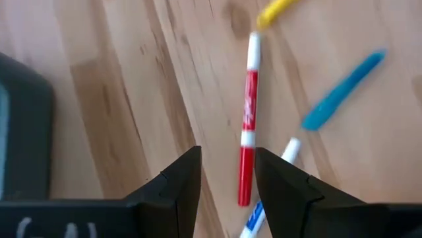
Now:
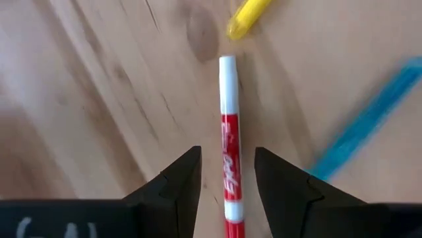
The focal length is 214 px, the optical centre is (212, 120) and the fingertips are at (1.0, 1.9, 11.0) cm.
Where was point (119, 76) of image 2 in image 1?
[183, 42]
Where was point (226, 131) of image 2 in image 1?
[249, 80]
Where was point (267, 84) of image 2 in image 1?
[278, 57]
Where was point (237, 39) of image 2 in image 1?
[262, 27]
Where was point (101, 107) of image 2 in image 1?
[167, 59]
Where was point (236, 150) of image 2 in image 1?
[255, 93]
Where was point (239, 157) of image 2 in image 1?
[256, 98]
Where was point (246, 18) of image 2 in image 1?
[270, 13]
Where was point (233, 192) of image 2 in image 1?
[249, 124]
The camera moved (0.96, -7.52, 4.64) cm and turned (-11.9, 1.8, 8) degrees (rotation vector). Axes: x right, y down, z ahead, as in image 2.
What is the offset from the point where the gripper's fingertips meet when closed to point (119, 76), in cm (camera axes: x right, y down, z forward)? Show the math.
Same point in image 1: (183, 42)
Lens distortion: small
Corrected for the turn = (183, 42) rotated by (11.9, -1.8, -8) degrees = (158, -8)
Shift in y = -8 - 76 = -84 px
Pixels from centre = -8 - 120 = -128 px
Depth = (focal length · move down - pixels from centre · move ahead) / shift = (214 · (-7.52) - (-128) · 4.64) / (-84) = (-1609.28 - (-593.92)) / (-84) = -1015.36 / (-84) = 12.1 cm
Right of the camera = (x - centre x) · depth / focal length = (119 - 212) · 12.1 / 214 = -5.3 cm
Down from the camera = (y - centre y) · depth / focal length = (76 - 120) · 12.1 / 214 = -2.5 cm
From the fingertips = (right, down, depth) - fingertips = (-5.3, -2.5, 12.1) - (1.0, 1.9, 11.0) = (-6.3, -4.4, 1.1) cm
If I closed now, would that point be between the fingertips? no
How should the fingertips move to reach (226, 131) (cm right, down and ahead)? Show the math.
Same point in image 1: (249, 80)
Lens distortion: small
Corrected for the turn = (249, 80) rotated by (11.9, -1.8, -8) degrees = (235, 27)
Shift in y = 27 - 131 = -104 px
Pixels from centre = 27 - 120 = -93 px
Depth = (focal length · move down - pixels from centre · move ahead) / shift = (214 · (-7.52) - (-93) · 4.64) / (-104) = (-1609.28 - (-431.52)) / (-104) = -1177.76 / (-104) = 11.3 cm
Right of the camera = (x - centre x) · depth / focal length = (226 - 212) · 11.3 / 214 = 0.7 cm
Down from the camera = (y - centre y) · depth / focal length = (131 - 120) · 11.3 / 214 = 0.6 cm
From the fingertips = (right, down, depth) - fingertips = (0.7, 0.6, 11.3) - (1.0, 1.9, 11.0) = (-0.3, -1.3, 0.3) cm
If I closed now, would that point be between the fingertips? maybe
